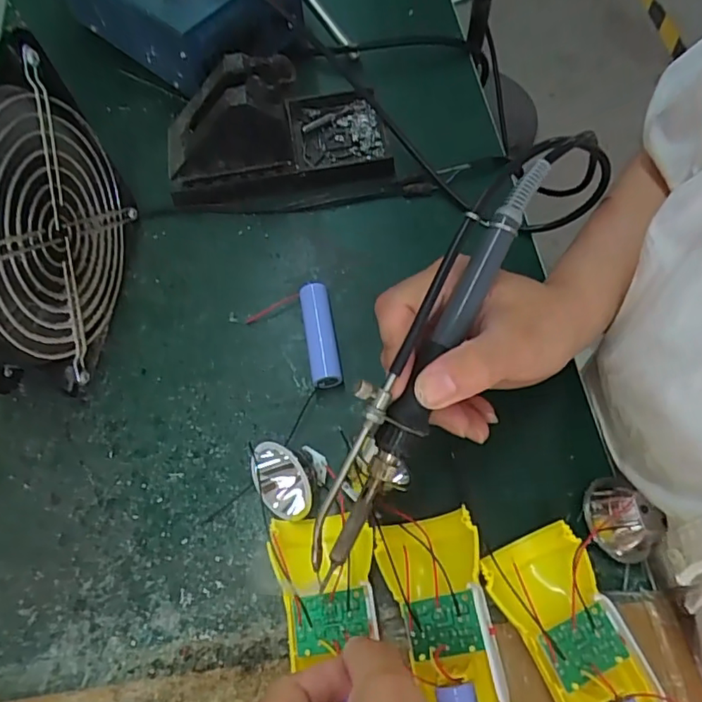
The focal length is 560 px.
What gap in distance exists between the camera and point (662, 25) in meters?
1.087

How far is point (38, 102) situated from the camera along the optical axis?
25.7 cm

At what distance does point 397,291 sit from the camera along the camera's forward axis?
0.248 m

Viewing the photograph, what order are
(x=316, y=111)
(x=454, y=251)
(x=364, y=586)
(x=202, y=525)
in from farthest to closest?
1. (x=316, y=111)
2. (x=202, y=525)
3. (x=364, y=586)
4. (x=454, y=251)

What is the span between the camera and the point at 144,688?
26.8cm

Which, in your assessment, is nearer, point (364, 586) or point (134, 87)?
point (364, 586)

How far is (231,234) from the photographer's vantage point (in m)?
0.372

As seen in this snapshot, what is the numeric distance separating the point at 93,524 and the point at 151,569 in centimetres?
4.2

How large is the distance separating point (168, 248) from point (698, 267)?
0.299 metres

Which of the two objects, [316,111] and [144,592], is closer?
[144,592]

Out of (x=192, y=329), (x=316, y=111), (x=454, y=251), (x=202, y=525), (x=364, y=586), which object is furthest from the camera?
(x=316, y=111)

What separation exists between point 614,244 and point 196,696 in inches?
12.31

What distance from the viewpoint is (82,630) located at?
283 millimetres

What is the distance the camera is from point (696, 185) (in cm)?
22.7

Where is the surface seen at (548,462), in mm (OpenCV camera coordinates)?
(112, 64, 316)

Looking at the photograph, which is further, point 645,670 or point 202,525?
point 202,525

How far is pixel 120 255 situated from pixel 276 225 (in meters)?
0.102

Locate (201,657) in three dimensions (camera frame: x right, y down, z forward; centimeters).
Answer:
(-7.4, 15.3, 27.6)

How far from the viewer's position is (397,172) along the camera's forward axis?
0.381 metres

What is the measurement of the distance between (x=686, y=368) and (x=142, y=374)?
0.286 metres

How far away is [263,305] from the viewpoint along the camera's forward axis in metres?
0.357

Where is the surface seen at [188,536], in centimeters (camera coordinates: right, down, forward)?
(-8.8, 10.1, 30.2)
